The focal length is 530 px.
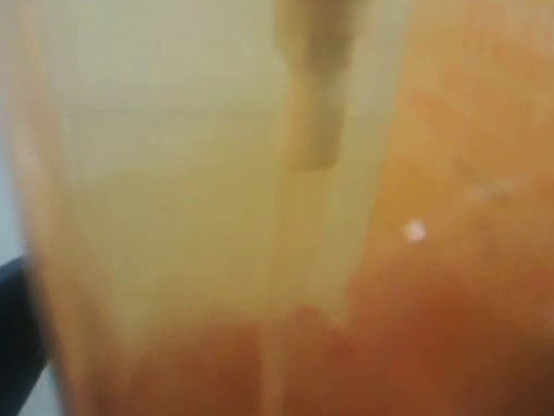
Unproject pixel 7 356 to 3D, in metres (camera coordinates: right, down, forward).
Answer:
(-0.051, 0.028, 0.104)

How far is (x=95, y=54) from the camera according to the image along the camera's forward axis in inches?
17.01

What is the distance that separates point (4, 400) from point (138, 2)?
388 mm

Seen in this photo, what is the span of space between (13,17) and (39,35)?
24mm

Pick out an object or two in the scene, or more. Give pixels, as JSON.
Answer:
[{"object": "bottle", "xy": [374, 261]}]

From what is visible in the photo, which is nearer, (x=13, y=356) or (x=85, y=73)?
(x=13, y=356)

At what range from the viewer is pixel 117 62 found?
429 millimetres

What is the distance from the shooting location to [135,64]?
427mm

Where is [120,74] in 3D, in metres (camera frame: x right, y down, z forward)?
(-0.126, -0.107, 0.427)

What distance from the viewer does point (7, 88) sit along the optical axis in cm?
42.9

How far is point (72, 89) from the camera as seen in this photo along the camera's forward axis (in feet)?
1.40

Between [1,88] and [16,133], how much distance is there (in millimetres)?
45

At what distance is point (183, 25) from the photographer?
1.400 ft

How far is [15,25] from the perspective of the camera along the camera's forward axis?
1.412 ft

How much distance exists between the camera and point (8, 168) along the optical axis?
383 mm

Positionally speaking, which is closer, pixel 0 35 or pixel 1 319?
pixel 1 319

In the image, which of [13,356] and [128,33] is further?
[128,33]

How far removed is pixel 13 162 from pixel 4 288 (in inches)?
12.62
